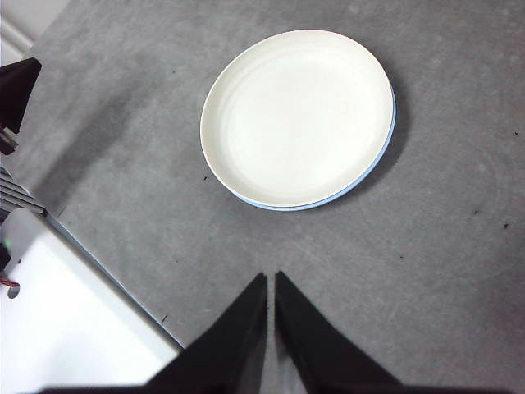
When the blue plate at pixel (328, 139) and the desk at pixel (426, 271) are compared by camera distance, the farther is the blue plate.
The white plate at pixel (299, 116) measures 20.0 cm across.
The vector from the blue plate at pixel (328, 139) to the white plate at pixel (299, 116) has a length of 4.8 cm.
